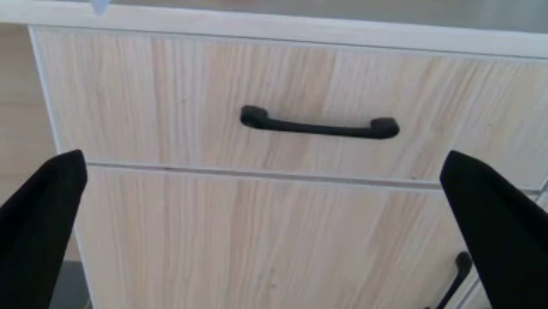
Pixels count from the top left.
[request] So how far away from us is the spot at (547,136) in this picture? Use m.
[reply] 0.381m
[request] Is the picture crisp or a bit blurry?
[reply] A bit blurry
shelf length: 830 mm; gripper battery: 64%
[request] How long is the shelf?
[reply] The shelf is 830 mm long.
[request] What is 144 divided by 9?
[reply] 144 divided by 9 is 16.
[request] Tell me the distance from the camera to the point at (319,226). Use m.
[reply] 0.456m
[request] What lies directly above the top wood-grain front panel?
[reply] A pale countertop edge
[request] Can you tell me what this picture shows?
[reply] It shows the front of a pale wood-grain cabinet with dark handles, seen between two black gripper fingers.
